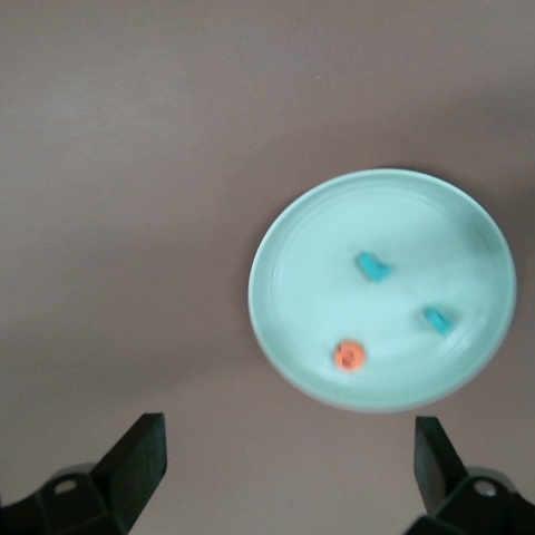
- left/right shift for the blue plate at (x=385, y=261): Right 61mm.
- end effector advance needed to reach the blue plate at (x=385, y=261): 176mm.
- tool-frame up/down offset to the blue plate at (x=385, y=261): Up 46mm.
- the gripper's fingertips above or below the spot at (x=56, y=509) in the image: Above.
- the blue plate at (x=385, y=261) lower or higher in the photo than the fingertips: Higher.
